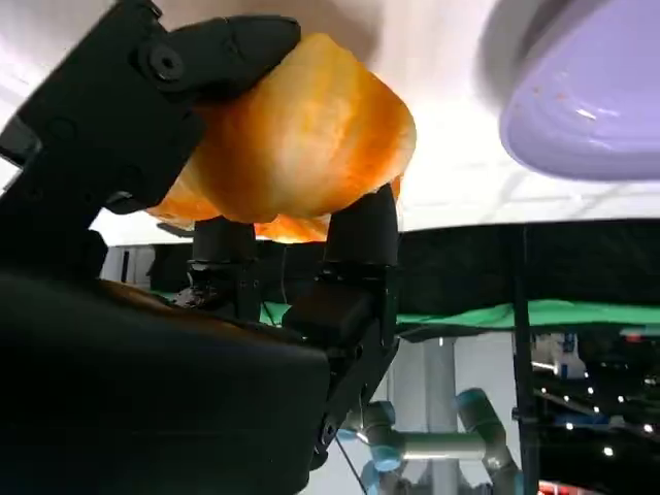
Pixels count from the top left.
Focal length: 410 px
**Question:** How far is point (551,252) from where the picture was taken?
**Answer:** I'd estimate 70.2 cm.

**Question:** What's the camera's distance to point (21,23)?
**Answer:** I'd say 14.1 cm.

**Question:** Work out how far point (470,232) is from the camera's viewpoint.
**Answer:** Roughly 76.6 cm.

**Question:** depth of point (638,458)
**Answer:** 406.8 cm from the camera.

**Question:** Is the distance from the camera to point (482,71) greater than the distance to point (557,138)? Reply YES or NO.
**Answer:** NO

**Question:** If you measured straight from point (557,138) to point (21,23) with a ruler, what would you get?
**Answer:** Straight line: 23.0 cm.

**Question:** In this picture, how far from the camera is point (556,234)?
**Answer:** It's 70.5 cm away.

**Question:** distance from point (556,234) to point (482,71)?
**Answer:** It comes to 63.4 cm.

